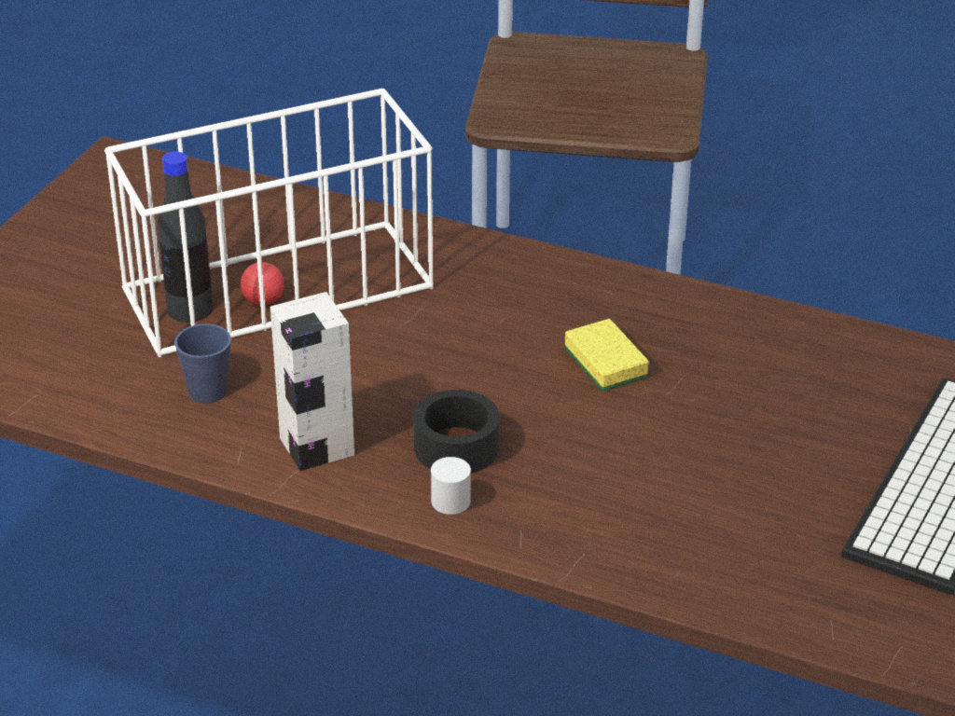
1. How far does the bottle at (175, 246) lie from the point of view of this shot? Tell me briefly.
That's 2.51 m.
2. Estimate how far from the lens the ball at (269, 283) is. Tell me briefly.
It's about 2.58 m away.
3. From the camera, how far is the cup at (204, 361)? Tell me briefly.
2.40 m.
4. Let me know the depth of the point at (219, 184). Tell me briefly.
Close to 2.61 m.
